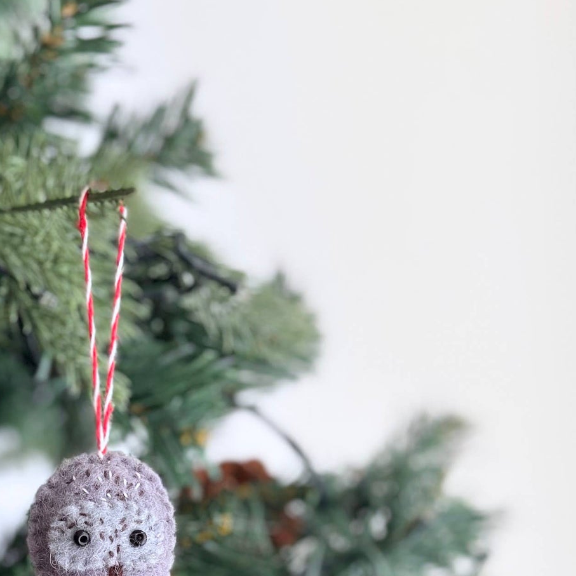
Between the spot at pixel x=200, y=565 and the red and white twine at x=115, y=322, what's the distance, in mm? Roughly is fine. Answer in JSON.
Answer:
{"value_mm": 122}
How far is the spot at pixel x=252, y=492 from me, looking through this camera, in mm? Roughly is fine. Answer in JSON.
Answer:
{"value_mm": 518}
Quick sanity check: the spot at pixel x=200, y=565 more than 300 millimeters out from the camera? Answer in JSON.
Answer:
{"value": true}
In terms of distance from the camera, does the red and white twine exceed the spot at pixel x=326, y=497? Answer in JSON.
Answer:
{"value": false}
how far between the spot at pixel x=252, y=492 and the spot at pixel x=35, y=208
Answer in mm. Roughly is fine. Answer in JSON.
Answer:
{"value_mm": 147}
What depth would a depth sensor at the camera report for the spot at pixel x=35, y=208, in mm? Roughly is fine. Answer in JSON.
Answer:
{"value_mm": 401}
